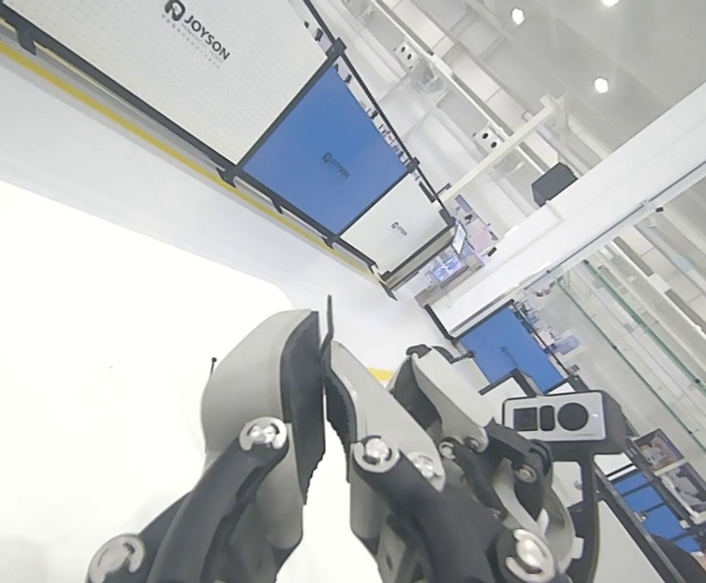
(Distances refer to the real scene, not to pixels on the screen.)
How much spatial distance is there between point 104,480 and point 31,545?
62 mm

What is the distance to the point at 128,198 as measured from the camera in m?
1.473

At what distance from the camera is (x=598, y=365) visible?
4617 mm

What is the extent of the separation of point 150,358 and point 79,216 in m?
0.183

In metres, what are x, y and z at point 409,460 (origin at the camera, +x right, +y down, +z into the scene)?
(0.012, 0.036, 0.084)

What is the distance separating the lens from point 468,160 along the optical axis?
489.9 cm

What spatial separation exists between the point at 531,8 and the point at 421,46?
123.4cm

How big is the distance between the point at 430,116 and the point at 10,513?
18.159 feet

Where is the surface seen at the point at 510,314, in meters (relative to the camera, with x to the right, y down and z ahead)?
(1.321, 0.228, 3.620)

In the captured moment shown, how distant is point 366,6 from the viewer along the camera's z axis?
17.983 ft

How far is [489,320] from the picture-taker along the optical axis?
12.031 ft

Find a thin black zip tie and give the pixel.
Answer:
(328,315)

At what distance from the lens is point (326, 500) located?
45.6cm

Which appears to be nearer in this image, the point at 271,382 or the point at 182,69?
the point at 271,382

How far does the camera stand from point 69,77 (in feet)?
5.515

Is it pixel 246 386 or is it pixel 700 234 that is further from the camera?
pixel 700 234

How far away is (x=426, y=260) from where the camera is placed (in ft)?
10.884

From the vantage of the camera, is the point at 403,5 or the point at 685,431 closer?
the point at 685,431
